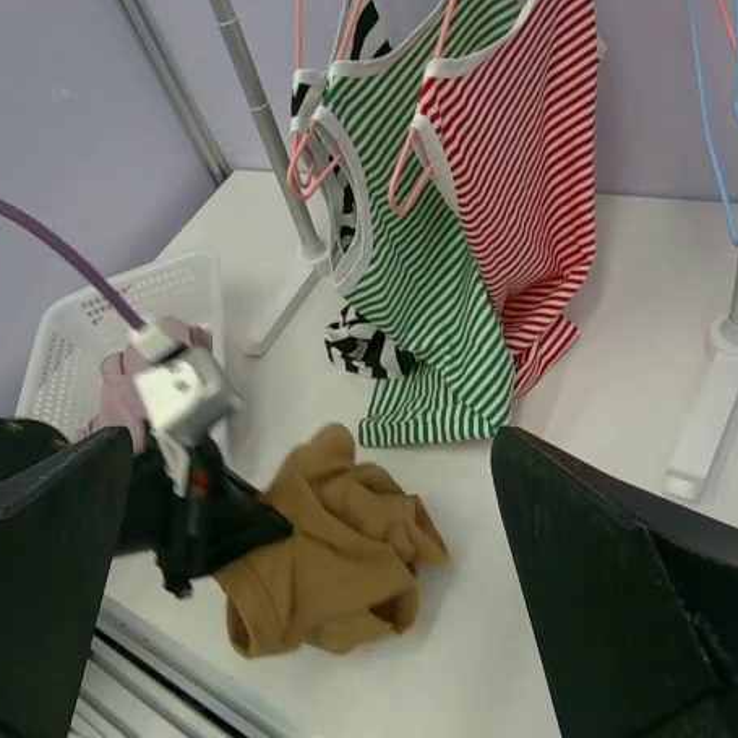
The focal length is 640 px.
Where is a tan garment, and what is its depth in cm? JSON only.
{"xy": [334, 587], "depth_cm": 41.9}
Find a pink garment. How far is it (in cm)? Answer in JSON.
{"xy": [122, 409], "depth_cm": 75.1}
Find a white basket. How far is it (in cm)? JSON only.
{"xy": [81, 328], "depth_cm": 89.0}
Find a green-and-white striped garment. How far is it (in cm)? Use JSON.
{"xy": [411, 276], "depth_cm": 58.7}
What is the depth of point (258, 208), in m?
1.053
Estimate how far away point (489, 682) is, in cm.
50.3
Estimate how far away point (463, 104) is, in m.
0.457
